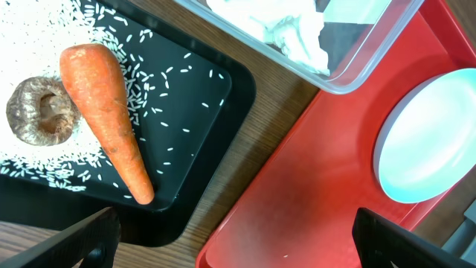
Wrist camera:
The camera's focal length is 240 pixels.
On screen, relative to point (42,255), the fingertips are higher.
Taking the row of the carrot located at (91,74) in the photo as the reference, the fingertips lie below it.
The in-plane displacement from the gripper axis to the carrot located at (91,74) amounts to 10 cm left and 4 cm up.
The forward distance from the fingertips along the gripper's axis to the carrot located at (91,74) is 9 cm.
